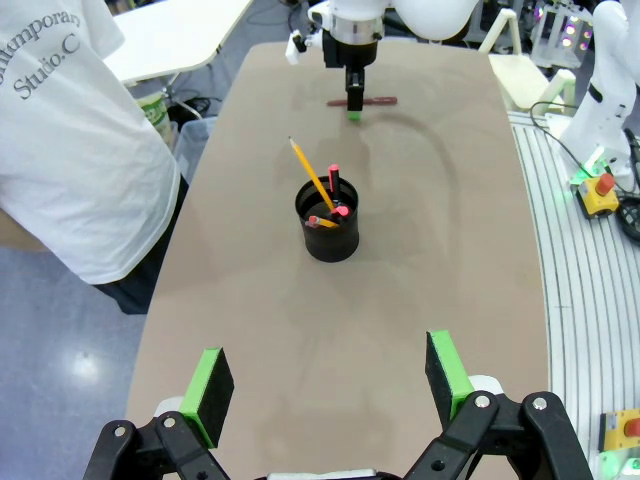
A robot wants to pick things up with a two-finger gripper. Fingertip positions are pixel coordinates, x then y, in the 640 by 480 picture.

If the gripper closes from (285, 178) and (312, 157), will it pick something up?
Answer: No

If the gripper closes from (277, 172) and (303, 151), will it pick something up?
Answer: No

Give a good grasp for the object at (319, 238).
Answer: [[290, 226], [334, 188]]

